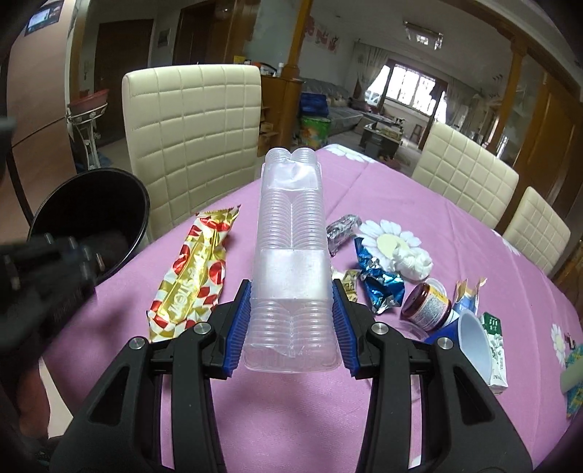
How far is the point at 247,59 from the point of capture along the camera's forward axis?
2.036 metres

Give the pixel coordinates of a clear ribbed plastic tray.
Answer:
(292, 255)

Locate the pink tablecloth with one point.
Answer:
[292,418]

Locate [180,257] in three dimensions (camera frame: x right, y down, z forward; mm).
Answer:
(-112, 24, 208)

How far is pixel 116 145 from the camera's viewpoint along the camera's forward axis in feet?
7.066

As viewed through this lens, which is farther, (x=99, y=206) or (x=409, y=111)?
(x=409, y=111)

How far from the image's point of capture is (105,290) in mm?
170

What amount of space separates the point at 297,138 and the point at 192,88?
2.464 meters

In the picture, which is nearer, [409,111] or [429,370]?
[429,370]

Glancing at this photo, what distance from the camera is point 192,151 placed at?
47.9 cm

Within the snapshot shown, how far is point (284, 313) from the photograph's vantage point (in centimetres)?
10.8

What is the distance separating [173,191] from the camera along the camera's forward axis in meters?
0.480

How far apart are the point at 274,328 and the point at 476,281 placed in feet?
1.266

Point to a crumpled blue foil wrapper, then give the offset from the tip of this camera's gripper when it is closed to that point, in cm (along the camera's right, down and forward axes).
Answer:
(379, 284), offset (9.5, 1.8, 9.7)

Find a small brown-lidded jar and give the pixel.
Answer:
(426, 302)

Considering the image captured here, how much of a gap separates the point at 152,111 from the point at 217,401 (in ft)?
1.563

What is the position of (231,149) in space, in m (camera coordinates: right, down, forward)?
(-0.165, -0.235, 0.580)

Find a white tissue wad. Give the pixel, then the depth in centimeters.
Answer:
(412, 266), 25.5 centimeters

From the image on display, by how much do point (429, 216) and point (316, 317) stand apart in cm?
43.4

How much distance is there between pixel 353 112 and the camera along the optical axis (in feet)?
13.467

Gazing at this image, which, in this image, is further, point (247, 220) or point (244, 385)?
point (247, 220)

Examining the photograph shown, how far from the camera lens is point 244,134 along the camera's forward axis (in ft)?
1.918
